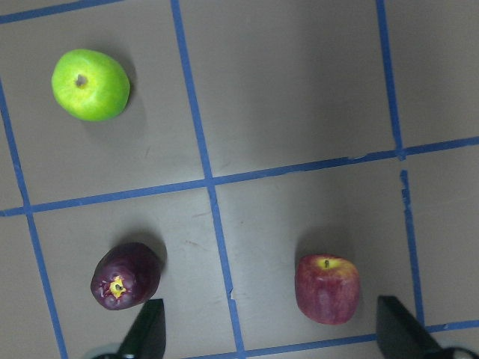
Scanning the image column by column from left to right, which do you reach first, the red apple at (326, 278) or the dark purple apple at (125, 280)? The dark purple apple
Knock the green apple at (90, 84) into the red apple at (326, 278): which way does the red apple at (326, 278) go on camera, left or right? Right
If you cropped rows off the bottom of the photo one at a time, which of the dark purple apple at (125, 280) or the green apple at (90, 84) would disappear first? The dark purple apple
